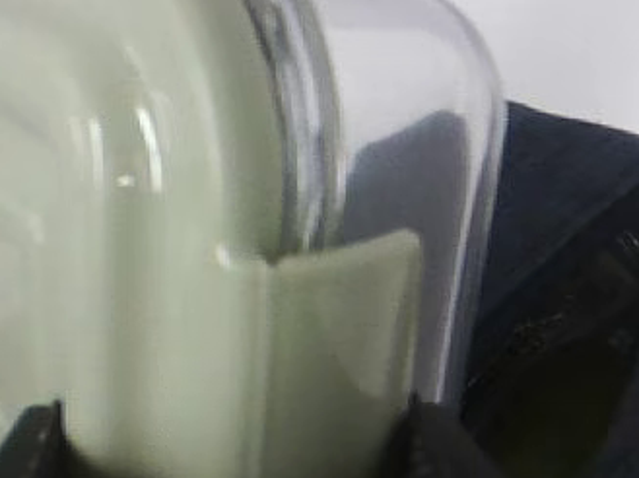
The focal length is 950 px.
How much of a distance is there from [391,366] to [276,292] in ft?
0.063

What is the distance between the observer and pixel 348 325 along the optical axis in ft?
0.316

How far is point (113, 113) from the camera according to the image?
3.80 inches

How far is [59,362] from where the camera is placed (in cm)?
11.0

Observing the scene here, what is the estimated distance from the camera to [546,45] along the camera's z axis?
45.9 centimetres

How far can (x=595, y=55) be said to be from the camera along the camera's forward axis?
0.441 metres

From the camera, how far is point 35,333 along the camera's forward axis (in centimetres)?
11.6

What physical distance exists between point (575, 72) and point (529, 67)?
0.96 inches

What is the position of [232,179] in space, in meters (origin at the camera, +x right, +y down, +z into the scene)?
(-0.008, -0.006, 0.089)

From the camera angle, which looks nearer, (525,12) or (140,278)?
(140,278)

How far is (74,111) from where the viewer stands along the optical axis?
0.100 metres

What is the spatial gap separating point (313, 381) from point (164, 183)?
0.082ft

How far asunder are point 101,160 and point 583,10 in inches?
15.69

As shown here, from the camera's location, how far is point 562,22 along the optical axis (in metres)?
0.460

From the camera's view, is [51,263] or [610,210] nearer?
[51,263]

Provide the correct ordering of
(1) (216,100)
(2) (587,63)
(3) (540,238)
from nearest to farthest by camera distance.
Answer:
(1) (216,100) < (3) (540,238) < (2) (587,63)

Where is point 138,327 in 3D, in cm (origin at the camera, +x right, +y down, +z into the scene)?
(-1.9, 0.9, 9.8)

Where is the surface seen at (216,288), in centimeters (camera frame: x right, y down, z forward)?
(-1.0, 0.5, 9.2)

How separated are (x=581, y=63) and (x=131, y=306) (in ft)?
1.251

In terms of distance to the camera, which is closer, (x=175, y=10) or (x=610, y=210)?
(x=175, y=10)

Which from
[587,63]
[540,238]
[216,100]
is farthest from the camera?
[587,63]

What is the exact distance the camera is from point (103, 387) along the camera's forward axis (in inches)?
4.01
